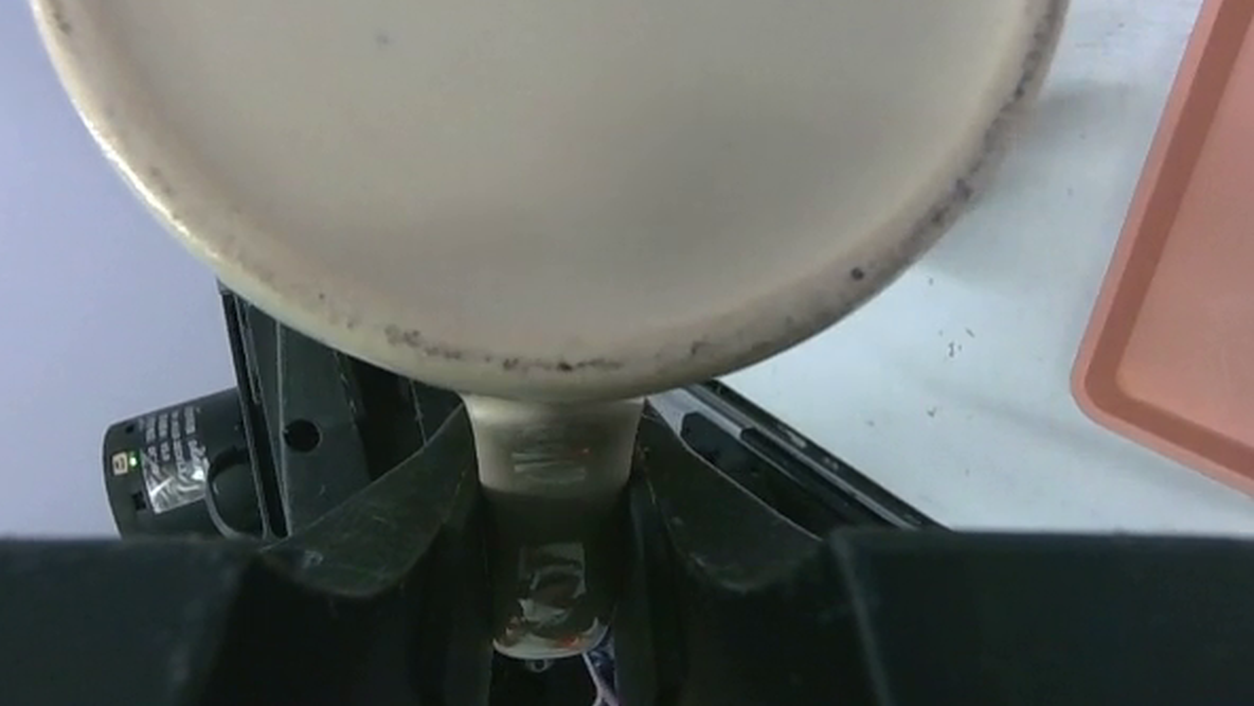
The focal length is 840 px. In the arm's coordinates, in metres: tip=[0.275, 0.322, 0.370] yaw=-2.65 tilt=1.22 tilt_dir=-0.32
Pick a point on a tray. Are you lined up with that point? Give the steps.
Tray: pixel (1166, 353)
Going straight down, the gripper lands: right of the image
Error right in the image ≈ -0.068 m
Error up in the image ≈ -0.034 m
Image right, in the arm's axes = (cos(yaw), sin(yaw)) = (cos(-2.65), sin(-2.65)) = (-0.882, -0.472)
Image up, in the arm's axes = (-sin(yaw), cos(yaw)) = (0.472, -0.882)
Move = error right × image right + error up × image up = -0.068 × (-0.882, -0.472) + (-0.034) × (0.472, -0.882) = (0.044, 0.062) m
Goal = tip + move = (0.275, 0.322) + (0.044, 0.062) = (0.319, 0.384) m
Distance to move = √(0.044² + 0.062²) = 0.076 m
Lined up (within 0.02 m)? 0.076 ≥ 0.02, so no
